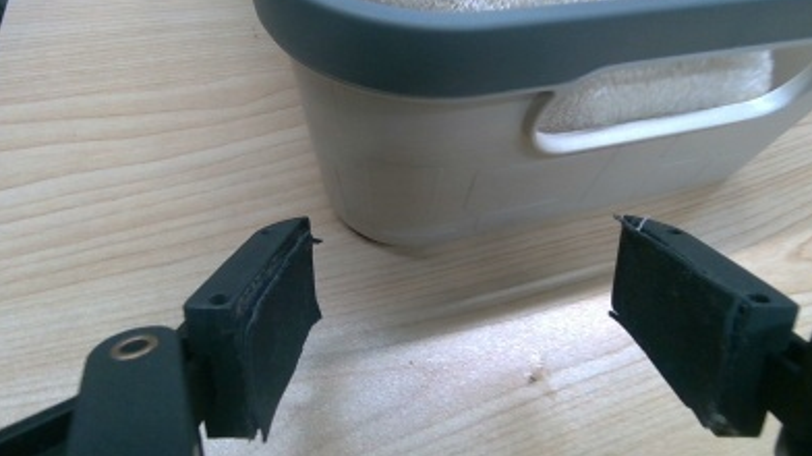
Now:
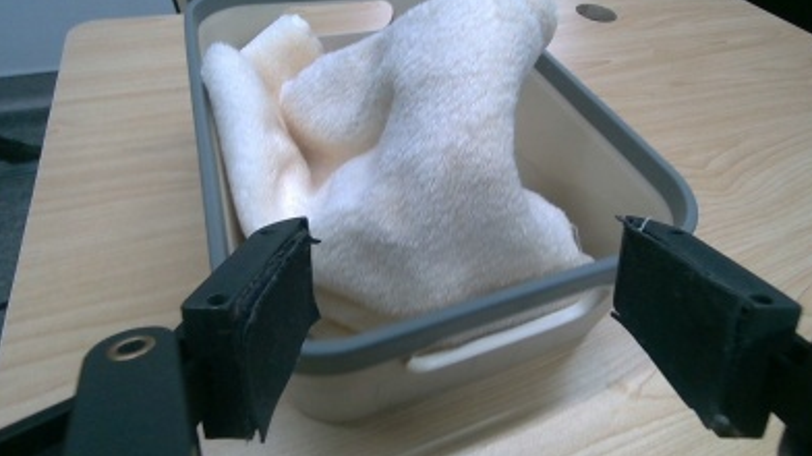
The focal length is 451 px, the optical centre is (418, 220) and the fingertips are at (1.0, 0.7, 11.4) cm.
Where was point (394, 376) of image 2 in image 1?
[503, 160]
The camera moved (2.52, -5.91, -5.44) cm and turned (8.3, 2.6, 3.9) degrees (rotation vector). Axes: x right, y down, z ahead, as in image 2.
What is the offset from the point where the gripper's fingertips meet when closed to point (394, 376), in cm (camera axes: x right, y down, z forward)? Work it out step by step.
Match in image 1: (503, 160)
Lens distortion: small
Corrected for the turn = (503, 160) rotated by (-8.3, -2.6, -3.9) degrees = (479, 221)
Parallax in y = 221 - 376 = -155 px
Pixels from centre = 221 - 220 = 1 px
Depth = (focal length × move down - pixels from centre × move ahead) / parallax = (451 × (-5.91) - 1 × (-5.44)) / (-155) = (-2665.41 - (-5.44)) / (-155) = -2659.97 / (-155) = 17.2 cm
Right of the camera = (x - centre x) × depth / focal length = (394 - 418) × 17.2 / 451 = -0.9 cm
Down from the camera = (y - centre y) × depth / focal length = (376 - 220) × 17.2 / 451 = 5.9 cm
Offset = (right, down, depth) - fingertips = (-0.9, 5.9, 17.2) - (1.0, 0.7, 11.4) = (-1.9, 5.2, 5.8) cm
If I closed now, would that point be between the fingertips? no
